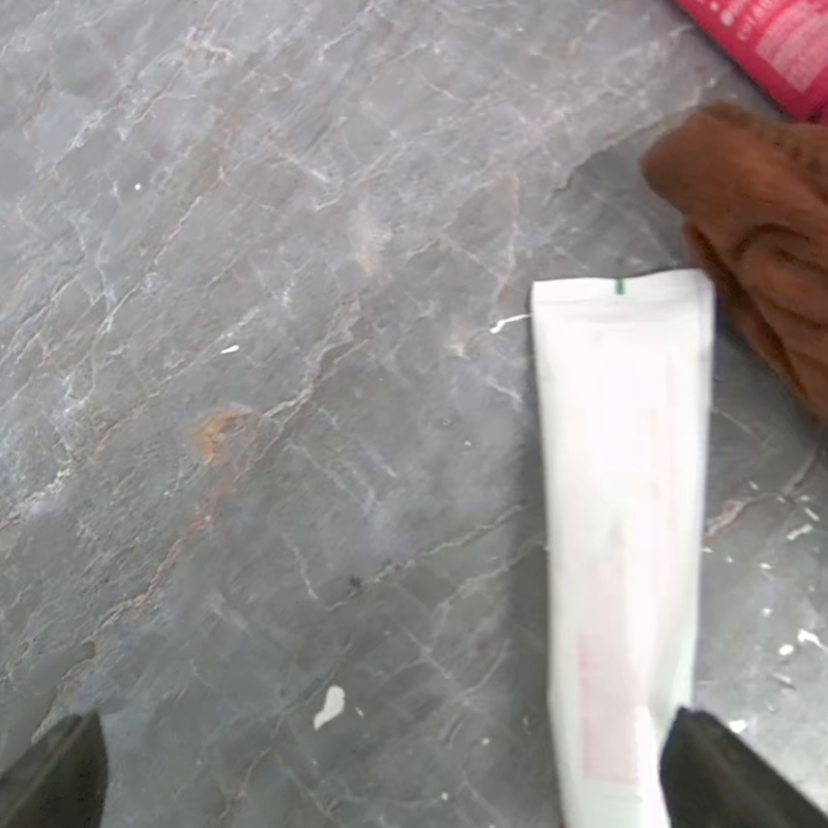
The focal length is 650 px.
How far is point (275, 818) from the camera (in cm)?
17.4
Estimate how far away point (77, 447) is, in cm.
21.2
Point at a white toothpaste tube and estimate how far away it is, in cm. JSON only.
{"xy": [622, 334], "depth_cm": 18.4}
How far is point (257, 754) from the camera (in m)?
0.18
